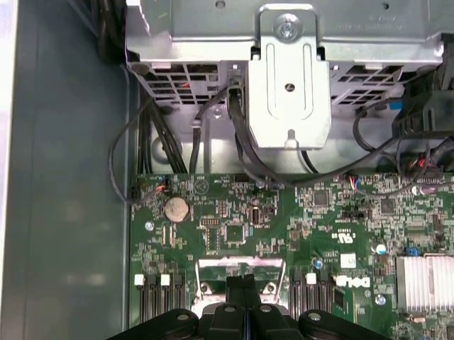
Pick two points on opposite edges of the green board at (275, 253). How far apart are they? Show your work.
Physical size ≈ 22.6 cm
Edges: (131, 246), (396, 259)
Size in pixels = √((396 - 131)² + (259 - 246)²) = 265 px
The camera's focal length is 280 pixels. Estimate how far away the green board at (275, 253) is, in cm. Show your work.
Distance from the camera = focal length · physical size / size in pixels = 280 · 22.6 / 265 = 23.9 cm
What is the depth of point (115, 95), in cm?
21.5
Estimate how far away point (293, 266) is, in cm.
23.7
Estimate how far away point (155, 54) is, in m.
0.168
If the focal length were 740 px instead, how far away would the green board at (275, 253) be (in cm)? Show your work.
Distance from the camera = focal length · physical size / size in pixels = 740 · 22.6 / 265 = 63.1 cm
